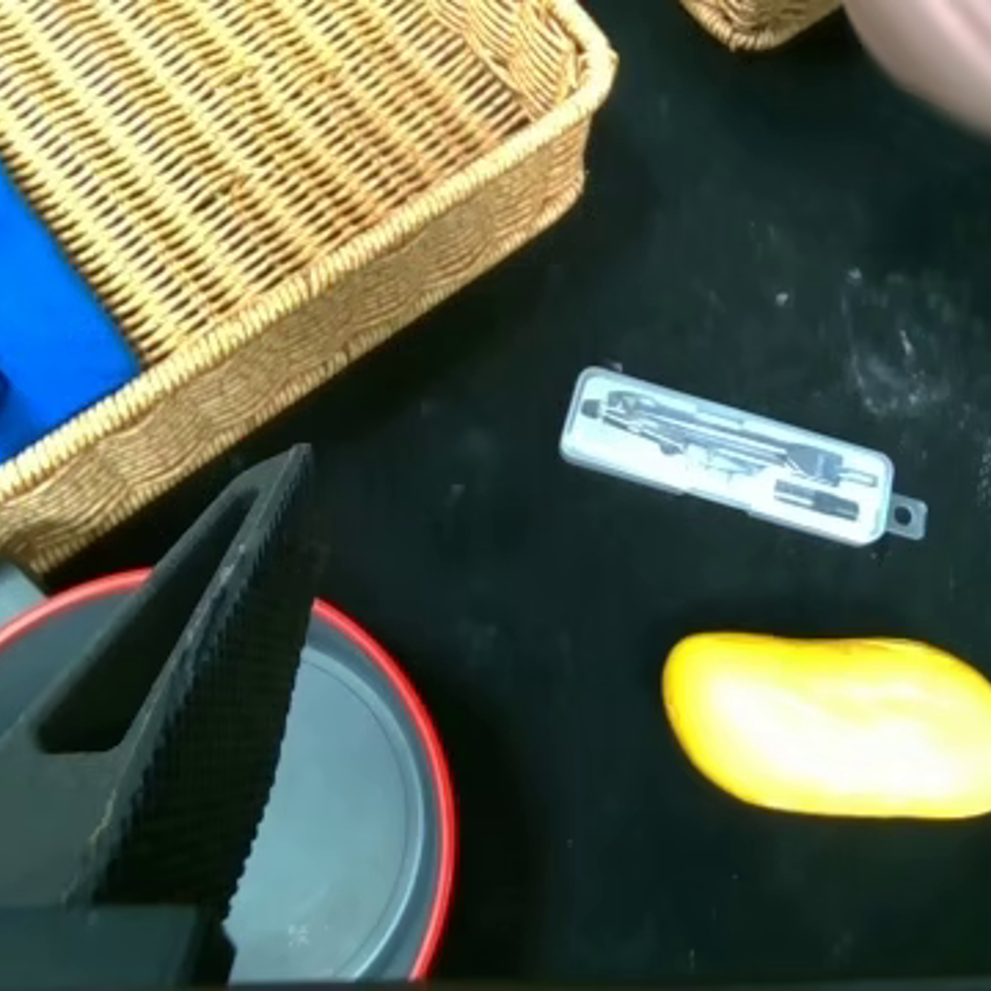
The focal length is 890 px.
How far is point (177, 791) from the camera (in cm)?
7.5
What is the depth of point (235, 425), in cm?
30.9
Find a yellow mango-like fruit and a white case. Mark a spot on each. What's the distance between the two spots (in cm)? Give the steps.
Yellow mango-like fruit: pixel (838, 728), depth ≈ 27.7 cm
White case: pixel (648, 436), depth ≈ 33.2 cm
Gap in the image plane ≈ 10.9 cm
Depth gap = 33.2 - 27.7 = 5.5 cm
Straight-line distance = √(gap in the image plane² + depth gap²) = √(10.9² + 5.5²) = 12.2 cm
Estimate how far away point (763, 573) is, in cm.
33.3
